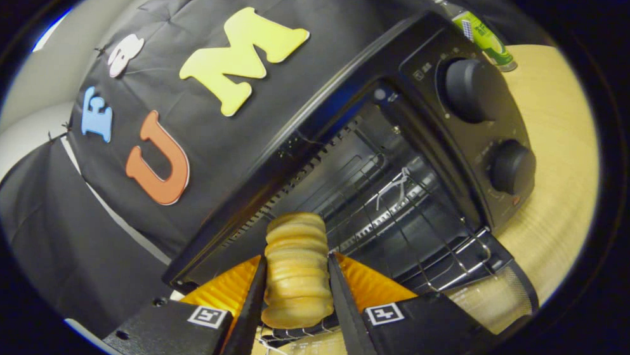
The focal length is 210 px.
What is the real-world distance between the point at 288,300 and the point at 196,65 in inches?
26.51

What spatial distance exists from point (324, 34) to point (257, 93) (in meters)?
0.245

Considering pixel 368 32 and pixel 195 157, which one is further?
pixel 195 157

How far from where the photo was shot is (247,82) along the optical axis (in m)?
0.451

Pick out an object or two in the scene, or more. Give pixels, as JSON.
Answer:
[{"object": "green bottle", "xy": [483, 39]}, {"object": "wire rack", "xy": [394, 216]}, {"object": "light wooden table", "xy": [559, 146]}, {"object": "black toaster oven", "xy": [394, 153]}]

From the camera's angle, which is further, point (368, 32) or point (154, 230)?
point (154, 230)

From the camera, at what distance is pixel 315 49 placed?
16.25 inches

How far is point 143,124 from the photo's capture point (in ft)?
1.670

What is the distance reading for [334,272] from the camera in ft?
0.385

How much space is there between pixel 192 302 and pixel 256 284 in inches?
1.57

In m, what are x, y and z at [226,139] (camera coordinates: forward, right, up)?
(0.491, -0.226, 0.114)

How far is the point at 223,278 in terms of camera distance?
0.336ft

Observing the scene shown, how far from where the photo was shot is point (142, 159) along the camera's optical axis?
0.535m

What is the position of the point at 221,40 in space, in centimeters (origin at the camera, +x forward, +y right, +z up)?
(43.3, -26.2, 46.3)

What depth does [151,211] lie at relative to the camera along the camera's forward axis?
579 mm

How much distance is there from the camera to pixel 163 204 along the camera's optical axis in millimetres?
565

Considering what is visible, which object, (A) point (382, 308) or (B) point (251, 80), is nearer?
(A) point (382, 308)

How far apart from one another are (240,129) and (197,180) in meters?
0.213
